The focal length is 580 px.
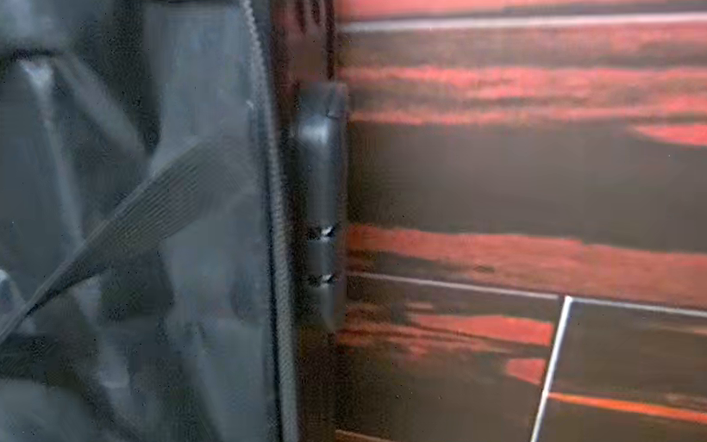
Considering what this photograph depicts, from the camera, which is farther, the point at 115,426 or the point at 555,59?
the point at 115,426

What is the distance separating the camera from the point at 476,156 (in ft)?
0.913

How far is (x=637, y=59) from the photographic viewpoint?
0.253 metres

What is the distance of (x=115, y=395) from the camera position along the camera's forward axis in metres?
0.318

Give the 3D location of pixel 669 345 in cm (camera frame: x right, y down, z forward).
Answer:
(13.9, 5.6, 30.0)

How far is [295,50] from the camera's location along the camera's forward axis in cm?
17.6

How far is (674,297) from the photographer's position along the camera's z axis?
0.289 m

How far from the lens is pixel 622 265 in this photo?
11.34 inches

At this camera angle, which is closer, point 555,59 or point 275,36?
point 275,36

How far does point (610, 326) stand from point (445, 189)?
99mm

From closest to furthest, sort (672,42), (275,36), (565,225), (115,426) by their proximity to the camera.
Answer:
(275,36), (672,42), (565,225), (115,426)

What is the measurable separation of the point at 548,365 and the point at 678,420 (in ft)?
0.208

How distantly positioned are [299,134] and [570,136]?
13.5cm

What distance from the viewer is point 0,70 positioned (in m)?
0.239

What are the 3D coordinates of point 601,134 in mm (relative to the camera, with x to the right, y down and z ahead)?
(94, -30, 266)

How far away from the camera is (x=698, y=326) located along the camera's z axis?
0.293m

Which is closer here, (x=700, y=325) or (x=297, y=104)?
(x=297, y=104)

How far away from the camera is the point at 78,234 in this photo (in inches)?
10.85

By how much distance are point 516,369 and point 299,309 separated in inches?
6.67

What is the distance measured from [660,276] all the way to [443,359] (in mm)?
102

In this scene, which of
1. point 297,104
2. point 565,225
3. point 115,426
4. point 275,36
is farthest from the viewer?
point 115,426

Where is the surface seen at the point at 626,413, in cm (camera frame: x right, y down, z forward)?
(13.2, 9.2, 32.1)

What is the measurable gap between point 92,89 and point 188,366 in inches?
6.07
